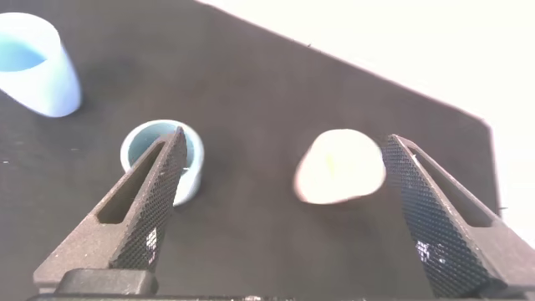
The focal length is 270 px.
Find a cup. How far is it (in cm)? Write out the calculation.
Pixel: (39, 84)
Edges: (40, 17), (40, 113)
Size in pixels = 113 - 17 = 96 px
Physical size ≈ 10.8 cm
Depth = focal length * physical size / size in pixels = 270 * 10.8 / 96 = 30.4 cm
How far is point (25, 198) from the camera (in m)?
0.309
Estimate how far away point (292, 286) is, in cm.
34.1
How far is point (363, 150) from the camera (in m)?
0.326
